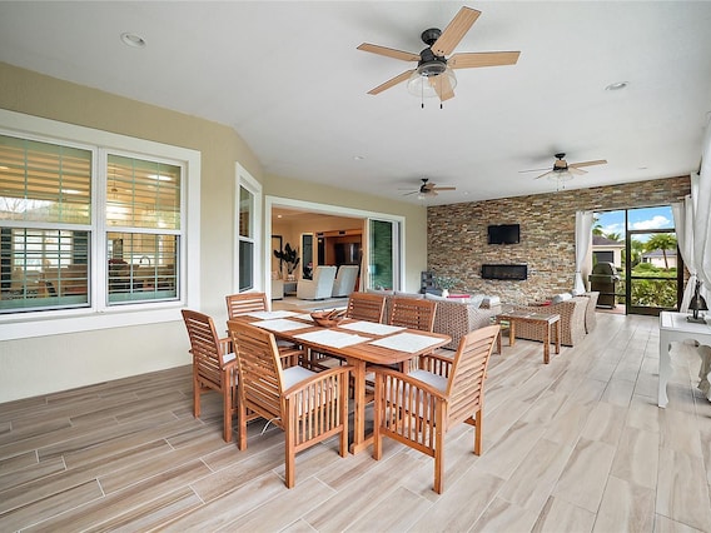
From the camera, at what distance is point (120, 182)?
340 cm

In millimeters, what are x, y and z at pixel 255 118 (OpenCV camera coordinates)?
(-1131, -1671, 3844)

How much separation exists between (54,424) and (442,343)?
2935mm

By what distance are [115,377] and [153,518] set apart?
2151 millimetres

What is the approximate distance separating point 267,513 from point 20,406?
2555 millimetres

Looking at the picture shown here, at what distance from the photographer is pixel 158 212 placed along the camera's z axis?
364 cm

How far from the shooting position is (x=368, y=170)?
6.15m

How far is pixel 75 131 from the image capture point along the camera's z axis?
3.03 m

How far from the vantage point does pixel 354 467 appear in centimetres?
213

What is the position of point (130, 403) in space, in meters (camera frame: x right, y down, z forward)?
(-1.93, 1.18, 2.87)

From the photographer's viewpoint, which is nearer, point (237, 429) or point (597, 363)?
point (237, 429)

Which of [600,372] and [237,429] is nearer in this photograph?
[237,429]

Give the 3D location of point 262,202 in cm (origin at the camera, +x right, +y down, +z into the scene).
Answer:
(-169, -116, 613)

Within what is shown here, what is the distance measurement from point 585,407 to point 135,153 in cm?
487

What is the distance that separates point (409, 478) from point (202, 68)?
11.1ft

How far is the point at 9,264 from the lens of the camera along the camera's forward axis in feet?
9.24

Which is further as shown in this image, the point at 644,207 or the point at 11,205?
the point at 644,207

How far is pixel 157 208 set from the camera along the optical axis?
3631 millimetres

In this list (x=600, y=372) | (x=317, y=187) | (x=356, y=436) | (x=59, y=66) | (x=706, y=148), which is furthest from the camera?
(x=317, y=187)

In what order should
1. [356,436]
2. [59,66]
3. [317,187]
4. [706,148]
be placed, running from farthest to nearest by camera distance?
1. [317,187]
2. [706,148]
3. [59,66]
4. [356,436]

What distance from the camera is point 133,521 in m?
1.64

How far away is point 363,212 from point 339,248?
14.5 feet

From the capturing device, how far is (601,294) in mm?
8411
